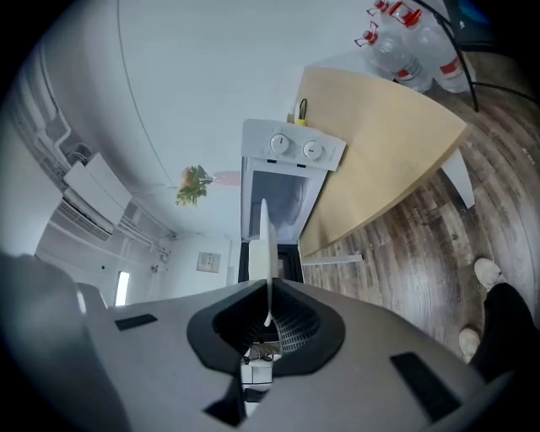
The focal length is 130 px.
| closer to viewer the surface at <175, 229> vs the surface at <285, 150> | The surface at <285, 150>. |
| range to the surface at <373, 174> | 0.198 m. |
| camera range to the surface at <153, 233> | 2.151 m. |
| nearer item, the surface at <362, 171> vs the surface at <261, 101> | The surface at <362, 171>. |
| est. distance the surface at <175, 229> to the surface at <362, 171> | 3.648 m. |
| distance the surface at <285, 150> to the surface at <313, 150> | 0.062 m. |
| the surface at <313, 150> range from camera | 0.254 m. |
